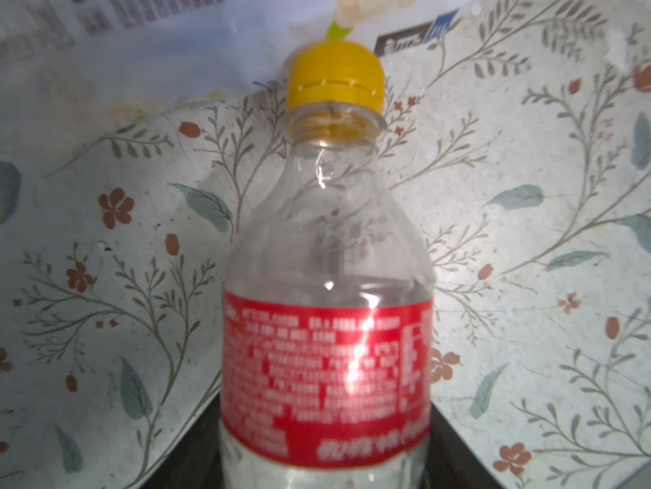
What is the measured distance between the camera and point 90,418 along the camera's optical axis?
0.13 meters

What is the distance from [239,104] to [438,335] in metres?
0.14

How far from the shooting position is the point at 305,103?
0.08 m

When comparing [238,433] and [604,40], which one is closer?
[238,433]

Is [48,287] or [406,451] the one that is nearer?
[406,451]

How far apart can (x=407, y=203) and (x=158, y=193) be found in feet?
0.38

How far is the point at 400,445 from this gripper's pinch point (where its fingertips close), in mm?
39

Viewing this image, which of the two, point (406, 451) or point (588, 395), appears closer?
point (406, 451)

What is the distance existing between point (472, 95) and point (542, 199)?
5.6cm

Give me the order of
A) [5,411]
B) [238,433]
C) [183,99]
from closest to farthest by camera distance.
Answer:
1. [238,433]
2. [183,99]
3. [5,411]

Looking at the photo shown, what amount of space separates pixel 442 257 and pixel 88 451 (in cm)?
19.9

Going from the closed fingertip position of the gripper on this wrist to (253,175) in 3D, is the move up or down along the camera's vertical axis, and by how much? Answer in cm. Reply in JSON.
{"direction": "up", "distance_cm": 8.0}

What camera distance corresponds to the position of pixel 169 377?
13.3 cm

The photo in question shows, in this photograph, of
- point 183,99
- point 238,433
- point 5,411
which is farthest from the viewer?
point 5,411

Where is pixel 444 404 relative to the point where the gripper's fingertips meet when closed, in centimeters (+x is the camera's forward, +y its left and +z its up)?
(4.7, -6.4, -2.5)

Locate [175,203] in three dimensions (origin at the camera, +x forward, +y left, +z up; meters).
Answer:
(0.125, 0.069, 0.017)

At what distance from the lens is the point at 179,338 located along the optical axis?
0.13 m

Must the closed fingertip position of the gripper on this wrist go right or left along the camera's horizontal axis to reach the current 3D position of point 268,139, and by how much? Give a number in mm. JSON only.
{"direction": "left", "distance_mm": 22}

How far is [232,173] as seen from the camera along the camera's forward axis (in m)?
0.12

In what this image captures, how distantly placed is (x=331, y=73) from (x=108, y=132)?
0.11 metres

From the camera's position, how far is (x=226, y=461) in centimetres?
6.5

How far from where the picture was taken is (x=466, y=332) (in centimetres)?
13.7

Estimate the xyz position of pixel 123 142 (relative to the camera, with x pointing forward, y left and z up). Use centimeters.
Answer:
(12.1, 9.1, 4.3)

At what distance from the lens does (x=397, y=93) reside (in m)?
0.12

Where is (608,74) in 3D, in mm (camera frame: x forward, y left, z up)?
(127, -127, 71)

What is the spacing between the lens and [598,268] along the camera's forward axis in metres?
0.14
